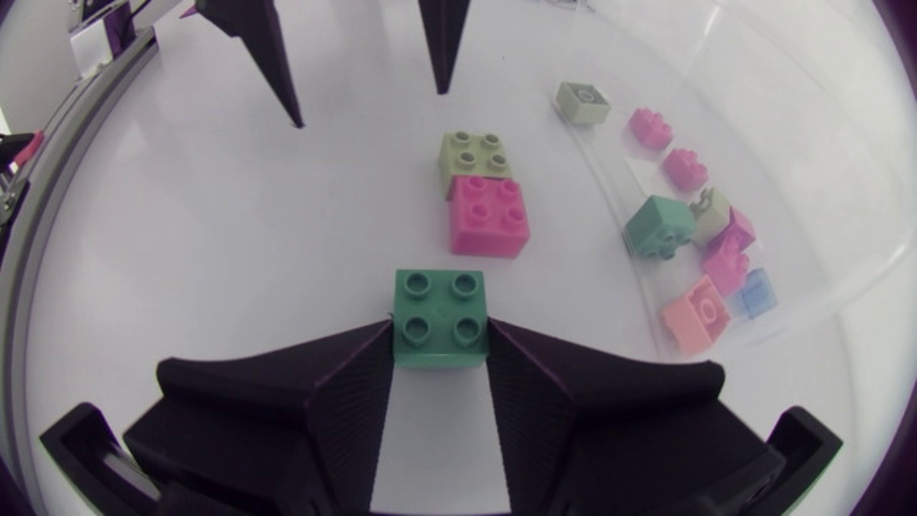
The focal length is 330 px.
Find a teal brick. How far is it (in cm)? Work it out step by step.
Pixel: (442, 307)
Edge pixels: (439, 270), (439, 366)
Span in pixels = 366 − 270 = 96 px
Real span ≈ 3.3 cm
Depth = focal length × real span / span in pixels = 330 × 3.3 / 96 = 11.3 cm
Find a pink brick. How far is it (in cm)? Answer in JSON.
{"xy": [487, 215], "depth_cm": 13.5}
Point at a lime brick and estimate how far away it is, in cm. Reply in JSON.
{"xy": [473, 154], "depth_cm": 15.6}
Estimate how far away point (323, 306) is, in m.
0.124
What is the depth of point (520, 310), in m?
0.138
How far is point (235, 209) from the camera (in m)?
0.140
